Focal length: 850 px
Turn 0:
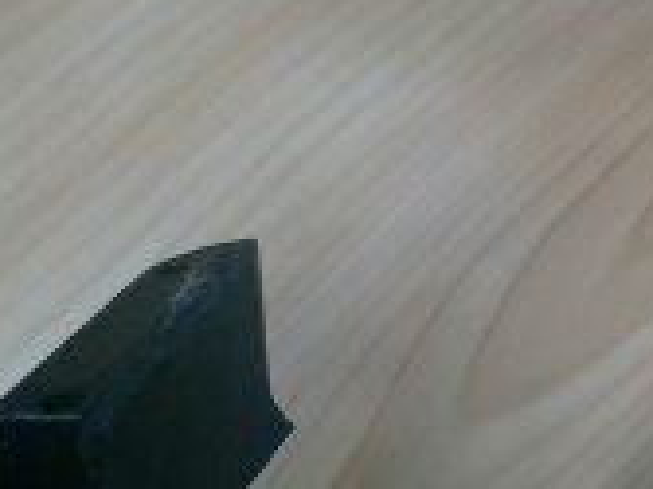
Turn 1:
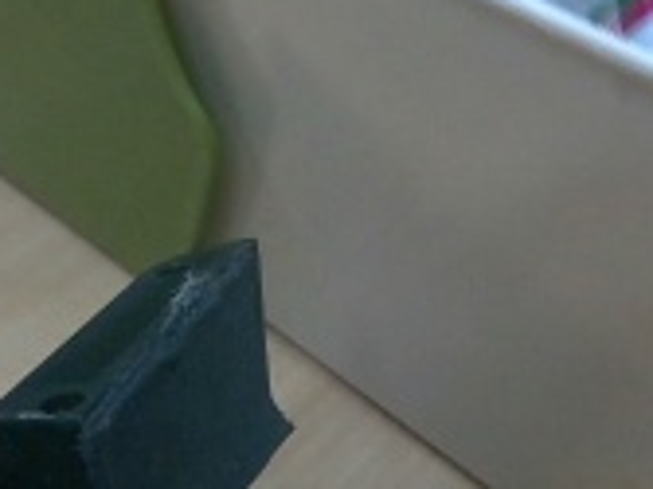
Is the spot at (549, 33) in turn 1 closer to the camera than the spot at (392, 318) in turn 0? yes
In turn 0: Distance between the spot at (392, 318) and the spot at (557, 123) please 47 mm
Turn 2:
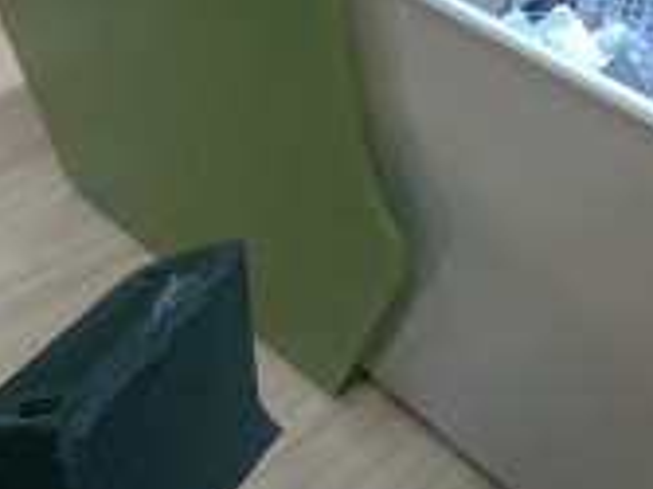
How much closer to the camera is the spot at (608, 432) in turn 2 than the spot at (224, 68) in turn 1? 33 mm
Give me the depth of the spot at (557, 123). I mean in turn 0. 148 mm
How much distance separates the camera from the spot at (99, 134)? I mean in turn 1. 188 mm
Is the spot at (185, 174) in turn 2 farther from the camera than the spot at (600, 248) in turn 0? yes
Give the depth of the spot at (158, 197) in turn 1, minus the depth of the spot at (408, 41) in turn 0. 25 mm
